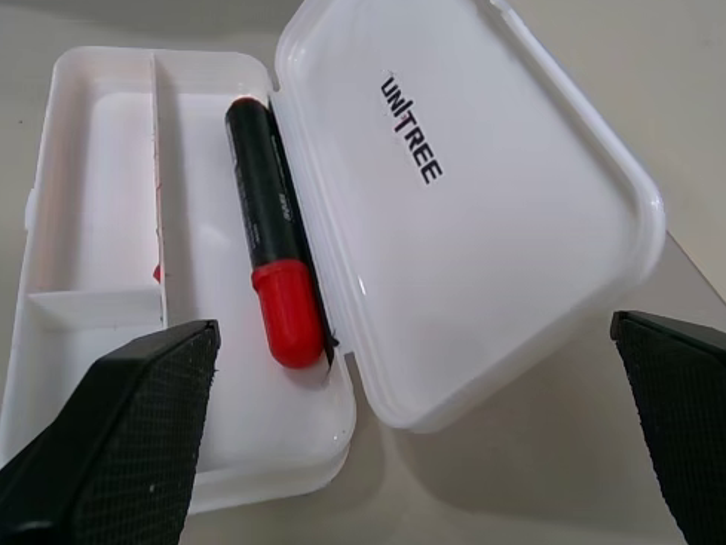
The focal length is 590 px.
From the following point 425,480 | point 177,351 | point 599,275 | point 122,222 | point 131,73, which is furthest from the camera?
point 131,73

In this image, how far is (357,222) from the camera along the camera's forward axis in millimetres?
195

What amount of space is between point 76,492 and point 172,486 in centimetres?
2.3

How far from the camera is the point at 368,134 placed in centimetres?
20.3

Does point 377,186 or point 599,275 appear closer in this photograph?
point 599,275

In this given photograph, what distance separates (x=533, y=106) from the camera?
148 mm

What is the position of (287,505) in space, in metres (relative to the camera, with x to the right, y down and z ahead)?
(-0.020, 0.062, 0.154)

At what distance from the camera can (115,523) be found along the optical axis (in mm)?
62

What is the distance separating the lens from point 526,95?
0.15m

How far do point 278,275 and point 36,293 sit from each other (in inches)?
2.77

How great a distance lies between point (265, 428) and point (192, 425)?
0.08m

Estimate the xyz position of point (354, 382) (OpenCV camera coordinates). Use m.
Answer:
(-0.003, 0.033, 0.177)

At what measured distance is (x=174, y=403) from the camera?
81 mm

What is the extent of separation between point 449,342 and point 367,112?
0.319 feet

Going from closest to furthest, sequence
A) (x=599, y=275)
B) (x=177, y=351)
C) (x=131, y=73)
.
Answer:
(x=177, y=351) → (x=599, y=275) → (x=131, y=73)

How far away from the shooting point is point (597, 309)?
11.9 centimetres

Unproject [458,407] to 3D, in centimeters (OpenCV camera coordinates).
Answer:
(2.3, 3.2, 13.9)

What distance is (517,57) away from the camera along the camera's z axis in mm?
157

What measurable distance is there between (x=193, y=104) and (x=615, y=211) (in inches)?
7.69

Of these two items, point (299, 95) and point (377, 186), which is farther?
point (299, 95)

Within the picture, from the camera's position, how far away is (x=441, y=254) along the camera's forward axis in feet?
0.53

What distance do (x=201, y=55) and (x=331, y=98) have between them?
7.3 cm
